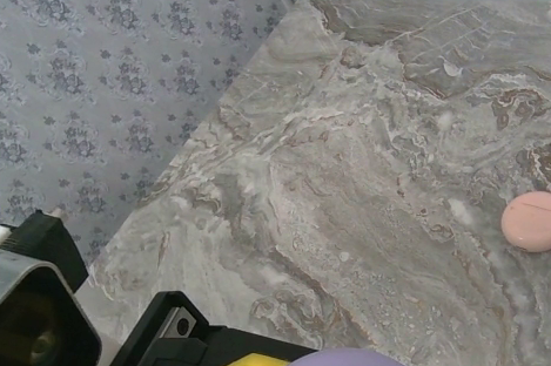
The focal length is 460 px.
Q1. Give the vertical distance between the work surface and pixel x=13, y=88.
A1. Its height is 0.195 metres.

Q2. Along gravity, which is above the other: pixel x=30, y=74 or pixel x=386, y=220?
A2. Pixel x=30, y=74 is higher.

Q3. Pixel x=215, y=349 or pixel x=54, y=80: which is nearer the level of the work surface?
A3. Pixel x=54, y=80 is lower.

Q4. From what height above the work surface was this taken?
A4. It's 0.353 metres up.

